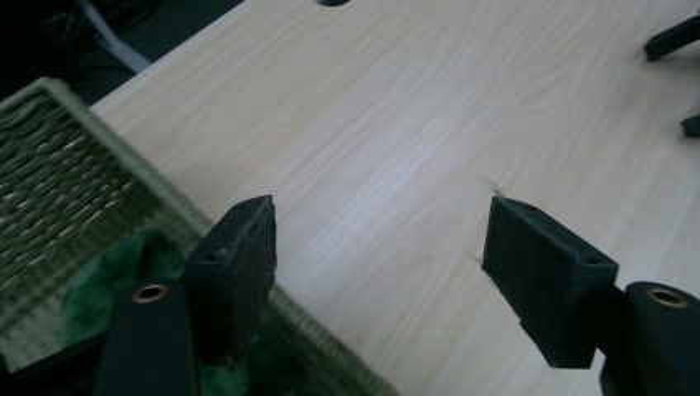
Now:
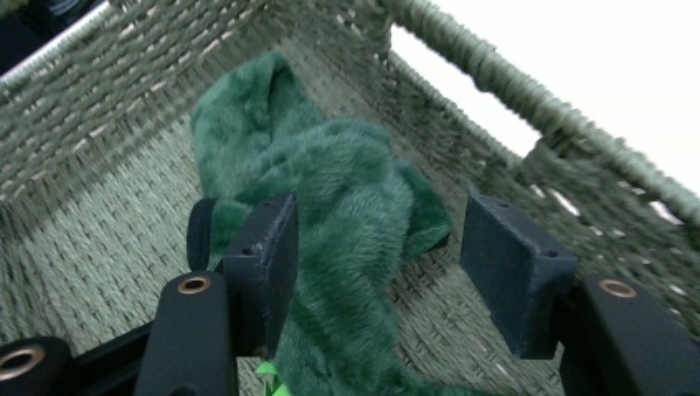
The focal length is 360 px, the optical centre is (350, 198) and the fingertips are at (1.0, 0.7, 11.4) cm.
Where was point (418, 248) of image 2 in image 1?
out of view
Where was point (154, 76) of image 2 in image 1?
[31, 253]
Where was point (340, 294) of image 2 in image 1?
out of view
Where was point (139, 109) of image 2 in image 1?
[14, 286]
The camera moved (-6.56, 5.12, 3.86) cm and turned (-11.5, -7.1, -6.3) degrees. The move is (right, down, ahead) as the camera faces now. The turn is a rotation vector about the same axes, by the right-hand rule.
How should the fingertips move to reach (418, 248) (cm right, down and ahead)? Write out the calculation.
In image 1: out of view, so can't triangulate
Depth by eye ~ 19.7 cm
Right of the camera = (x - centre x) * depth / focal length = (418 - 350) * 19.7 / 360 = 3.7 cm
Down from the camera = (y - centre y) * depth / focal length = (248 - 198) * 19.7 / 360 = 2.7 cm
Offset = (right, down, depth) - fingertips = (3.7, 2.7, 19.7) - (1.0, 0.7, 11.4) = (2.7, 2.0, 8.3) cm
Would closing now pinch that exact spot? no
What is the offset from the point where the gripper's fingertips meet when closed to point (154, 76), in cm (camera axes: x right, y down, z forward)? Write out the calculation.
In image 1: (31, 253)
Lens distortion: small
With the camera's turn undone = (31, 253) rotated by (11.5, 7.1, 6.3) degrees = (103, 149)
Disparity in y = 149 - 76 = 73 px
Pixels from centre = 149 - 198 = -49 px
Depth = (focal length * move down - pixels from centre * move ahead) / disparity = (360 * 5.12 - (-49) * 3.86) / 73 = (1843.2 - (-189.14)) / 73 = 2032.34 / 73 = 27.8 cm
Right of the camera ~ -15.3 cm
Down from the camera ~ -9.5 cm
Offset = (right, down, depth) - fingertips = (-15.3, -9.5, 27.8) - (1.0, 0.7, 11.4) = (-16.3, -10.2, 16.4) cm
Would closing now pinch that exact spot? no
